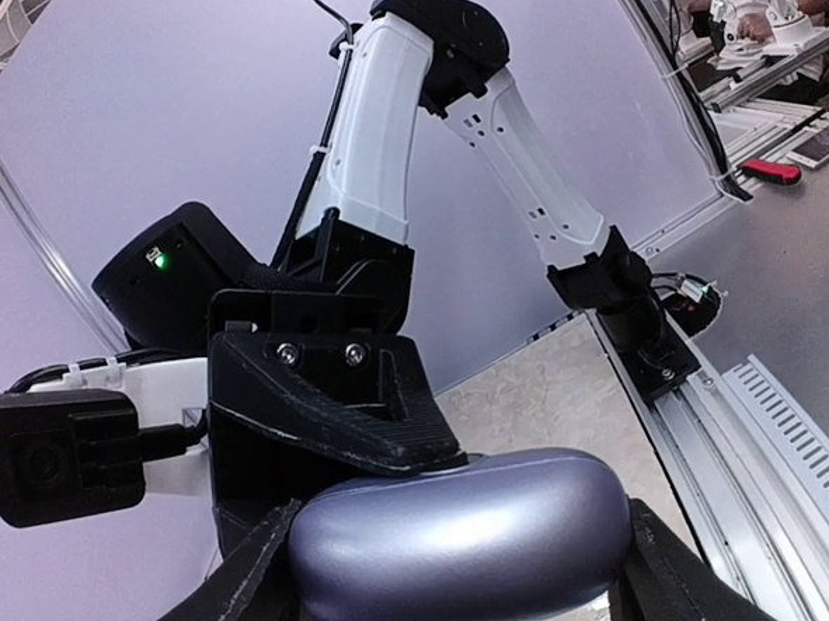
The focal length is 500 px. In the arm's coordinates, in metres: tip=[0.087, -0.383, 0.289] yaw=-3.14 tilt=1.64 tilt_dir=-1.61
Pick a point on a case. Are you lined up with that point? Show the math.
Case: pixel (463, 530)
Spot straight below the gripper: (456, 530)
Error right in the image ~ 0.012 m
Error up in the image ~ -0.016 m
Image right, in the arm's axes = (cos(yaw), sin(yaw)) = (cos(-3.14), sin(-3.14)) = (-1.000, -0.002)
Image up, in the arm's axes = (-sin(yaw), cos(yaw)) = (0.002, -1.000)
Move = error right * image right + error up * image up = 0.012 * (-1.000, -0.002) + (-0.016) * (0.002, -1.000) = (-0.012, 0.016) m
Target = tip + move = (0.087, -0.383) + (-0.012, 0.016) = (0.075, -0.367) m
Distance to move = sqrt((-0.012)**2 + 0.016**2) = 0.02000 m
Lined up (within 0.02 m)? 0.02000 >= 0.02, so no
